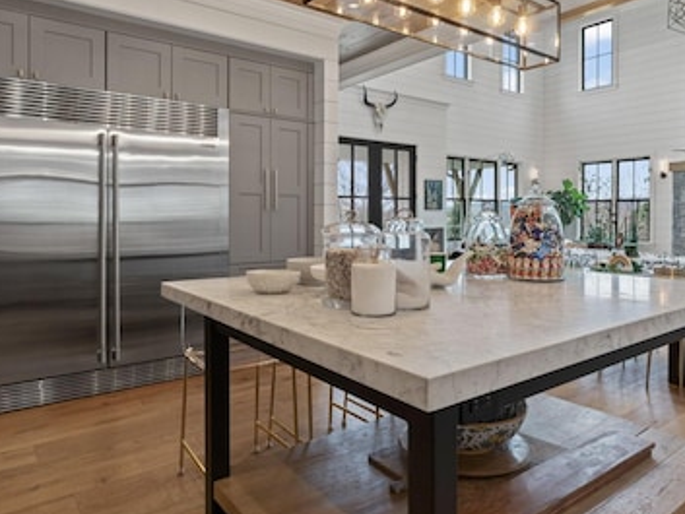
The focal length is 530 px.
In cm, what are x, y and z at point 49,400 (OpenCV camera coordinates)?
(-178, 87, 335)

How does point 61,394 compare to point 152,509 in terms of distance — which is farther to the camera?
point 61,394

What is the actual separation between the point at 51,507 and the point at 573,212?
34.5 ft

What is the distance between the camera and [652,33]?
387 inches

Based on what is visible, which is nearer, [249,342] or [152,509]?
[249,342]

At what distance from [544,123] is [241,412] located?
35.4 ft

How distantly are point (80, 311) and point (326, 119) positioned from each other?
2287mm

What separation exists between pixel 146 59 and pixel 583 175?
33.0ft

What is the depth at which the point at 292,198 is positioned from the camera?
4241 mm

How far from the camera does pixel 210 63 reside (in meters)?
3.79

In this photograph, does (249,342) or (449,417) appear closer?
(449,417)

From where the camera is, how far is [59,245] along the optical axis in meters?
3.30

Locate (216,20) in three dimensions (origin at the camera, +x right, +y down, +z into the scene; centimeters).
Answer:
(-90, -170, 373)

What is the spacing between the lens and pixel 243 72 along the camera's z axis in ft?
12.9

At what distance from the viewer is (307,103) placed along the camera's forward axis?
14.0 feet

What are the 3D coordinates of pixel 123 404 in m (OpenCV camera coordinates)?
(-1.33, 0.89, 3.34)

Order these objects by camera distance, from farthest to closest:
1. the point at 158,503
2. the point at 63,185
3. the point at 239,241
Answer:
the point at 239,241 > the point at 63,185 > the point at 158,503

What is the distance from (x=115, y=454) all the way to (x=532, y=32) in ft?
9.70

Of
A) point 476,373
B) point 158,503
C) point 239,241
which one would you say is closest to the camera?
point 476,373

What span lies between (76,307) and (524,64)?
10.1 feet

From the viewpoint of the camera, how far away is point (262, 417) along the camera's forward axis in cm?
306

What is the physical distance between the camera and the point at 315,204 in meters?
4.35

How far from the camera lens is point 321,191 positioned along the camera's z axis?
4.35 metres
